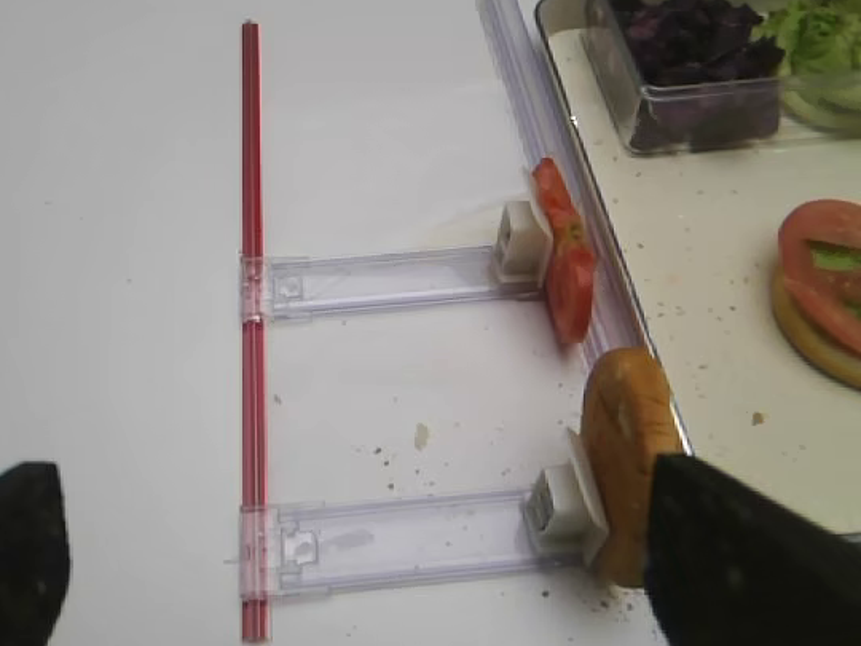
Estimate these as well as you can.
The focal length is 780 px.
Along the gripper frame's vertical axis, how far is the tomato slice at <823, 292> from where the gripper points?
The gripper's vertical error to the tomato slice at <823, 292>, expressed in its own frame, is 47 millimetres down.
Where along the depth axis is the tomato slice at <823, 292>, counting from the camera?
It's roughly 366 millimetres from the lens.
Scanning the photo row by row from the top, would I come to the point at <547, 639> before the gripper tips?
No.
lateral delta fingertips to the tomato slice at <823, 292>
Roughly 220 millimetres to the right for the tomato slice at <823, 292>.
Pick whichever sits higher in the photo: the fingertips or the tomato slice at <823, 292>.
The tomato slice at <823, 292> is higher in the photo.
